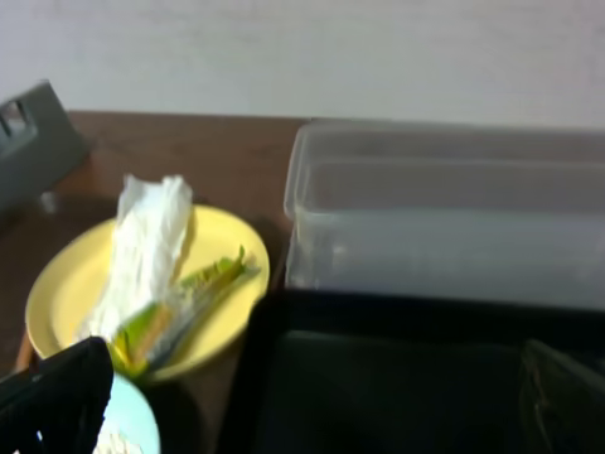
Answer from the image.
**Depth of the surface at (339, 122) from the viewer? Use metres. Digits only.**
0.585

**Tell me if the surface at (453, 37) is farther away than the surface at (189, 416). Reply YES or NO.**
YES

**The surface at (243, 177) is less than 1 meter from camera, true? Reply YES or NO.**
YES

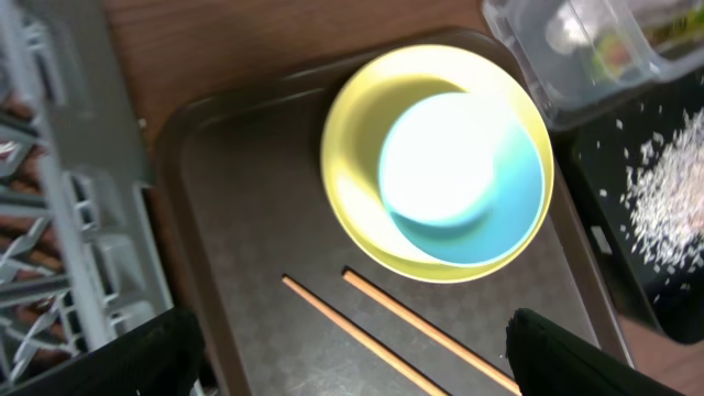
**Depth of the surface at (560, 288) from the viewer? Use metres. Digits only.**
0.295

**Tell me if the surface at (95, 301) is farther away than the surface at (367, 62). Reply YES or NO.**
NO

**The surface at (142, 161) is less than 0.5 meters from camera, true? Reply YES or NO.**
YES

